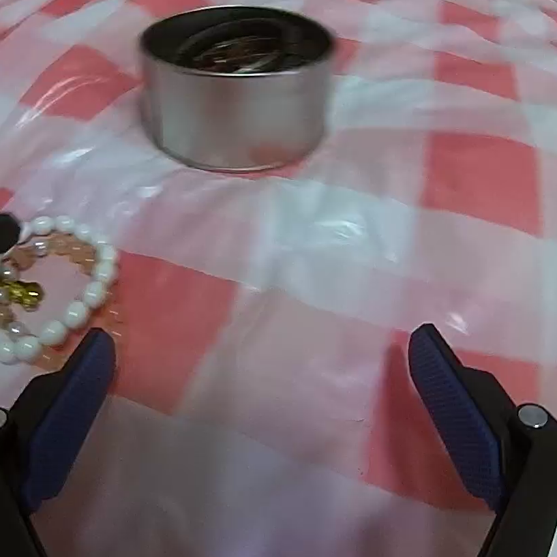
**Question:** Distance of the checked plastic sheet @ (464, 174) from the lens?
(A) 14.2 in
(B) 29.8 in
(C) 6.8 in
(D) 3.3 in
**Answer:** (C) 6.8 in

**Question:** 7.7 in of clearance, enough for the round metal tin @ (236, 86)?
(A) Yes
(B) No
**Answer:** (A) Yes

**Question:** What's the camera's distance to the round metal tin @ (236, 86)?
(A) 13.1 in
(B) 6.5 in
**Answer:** (B) 6.5 in

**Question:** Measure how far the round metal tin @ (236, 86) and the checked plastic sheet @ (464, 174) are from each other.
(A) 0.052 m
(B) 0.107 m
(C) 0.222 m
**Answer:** (B) 0.107 m

